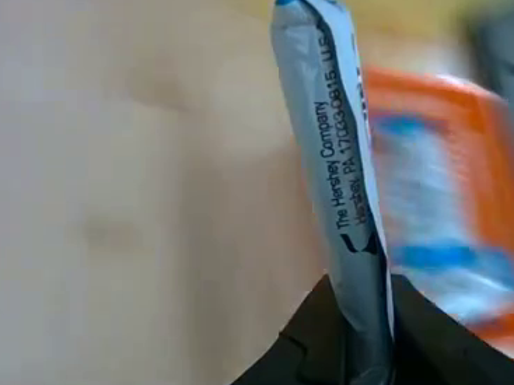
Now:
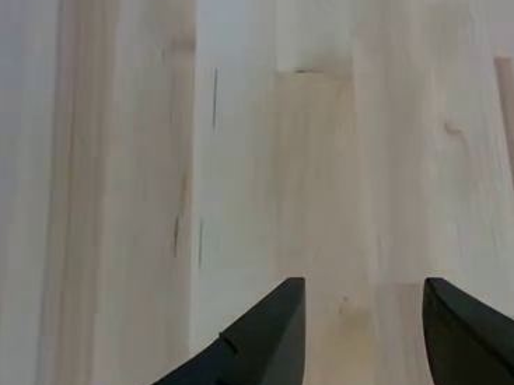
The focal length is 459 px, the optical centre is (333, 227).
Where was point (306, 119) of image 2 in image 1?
out of view
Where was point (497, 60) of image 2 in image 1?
out of view
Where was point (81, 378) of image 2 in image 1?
out of view
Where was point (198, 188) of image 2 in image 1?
out of view
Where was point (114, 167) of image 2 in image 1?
out of view
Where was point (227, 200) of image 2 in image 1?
out of view
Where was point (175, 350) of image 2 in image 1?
out of view
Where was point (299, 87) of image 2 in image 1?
out of view
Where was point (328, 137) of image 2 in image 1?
out of view
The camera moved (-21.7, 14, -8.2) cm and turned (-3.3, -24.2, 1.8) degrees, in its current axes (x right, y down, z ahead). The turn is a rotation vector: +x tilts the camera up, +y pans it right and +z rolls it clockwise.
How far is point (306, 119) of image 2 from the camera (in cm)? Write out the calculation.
In image 1: out of view, so can't triangulate
Estimated depth ≈ 25.4 cm
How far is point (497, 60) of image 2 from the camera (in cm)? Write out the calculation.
In image 1: out of view, so can't triangulate
Estimated depth ≈ 27.6 cm
